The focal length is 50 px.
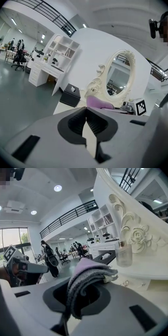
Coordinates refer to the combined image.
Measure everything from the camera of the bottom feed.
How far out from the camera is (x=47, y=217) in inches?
138.58

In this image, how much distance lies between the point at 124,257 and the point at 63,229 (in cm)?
417.0

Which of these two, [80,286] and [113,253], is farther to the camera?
[113,253]

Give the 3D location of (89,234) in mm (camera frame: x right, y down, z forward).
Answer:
(541, -1663, 4810)

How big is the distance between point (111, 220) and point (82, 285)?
180.5cm

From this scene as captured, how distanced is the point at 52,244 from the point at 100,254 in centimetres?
486.3

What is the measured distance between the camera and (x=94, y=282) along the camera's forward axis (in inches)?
3.02

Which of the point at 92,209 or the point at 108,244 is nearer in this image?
the point at 108,244

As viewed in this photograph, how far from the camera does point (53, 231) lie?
3.73m

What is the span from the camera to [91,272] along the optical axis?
0.247ft

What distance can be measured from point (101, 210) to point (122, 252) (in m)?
1.86

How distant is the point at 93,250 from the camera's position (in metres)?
1.87

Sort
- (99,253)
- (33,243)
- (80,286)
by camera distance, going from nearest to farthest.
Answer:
(80,286) < (99,253) < (33,243)

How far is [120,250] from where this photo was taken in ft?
0.57

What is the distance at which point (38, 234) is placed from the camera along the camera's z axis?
395.5 centimetres

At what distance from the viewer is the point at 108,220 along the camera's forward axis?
1.37 meters

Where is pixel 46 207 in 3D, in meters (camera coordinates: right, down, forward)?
(-3.022, -3.761, 2.791)
